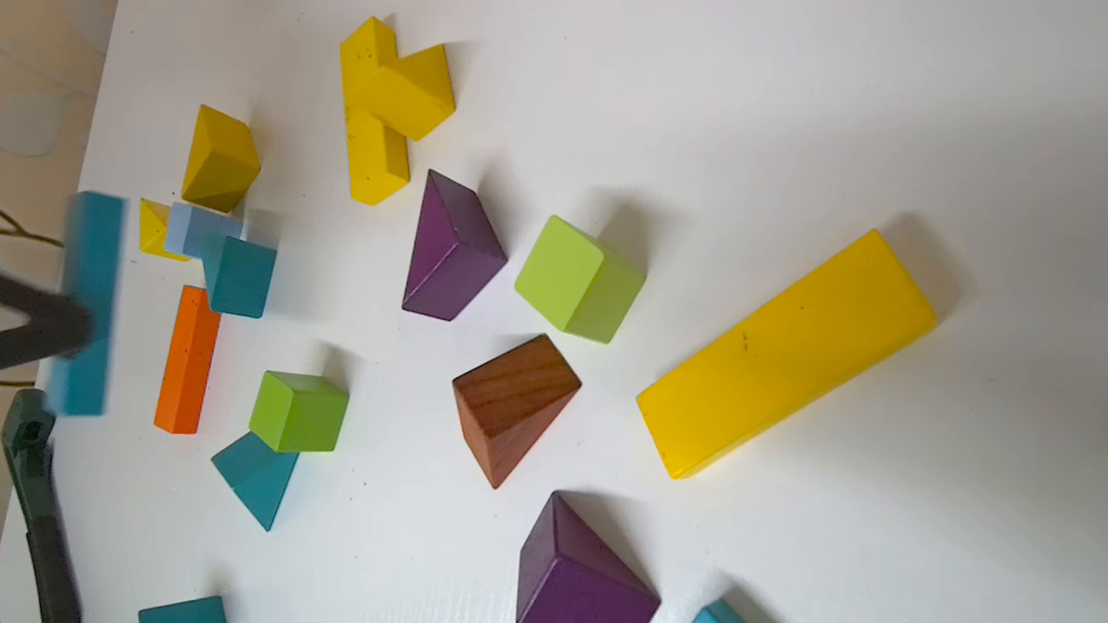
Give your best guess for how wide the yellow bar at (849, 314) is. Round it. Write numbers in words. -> Three centimetres.
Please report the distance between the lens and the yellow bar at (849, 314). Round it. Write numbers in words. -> Seventeen centimetres.
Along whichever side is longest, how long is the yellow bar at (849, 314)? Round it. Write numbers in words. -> Nine centimetres.
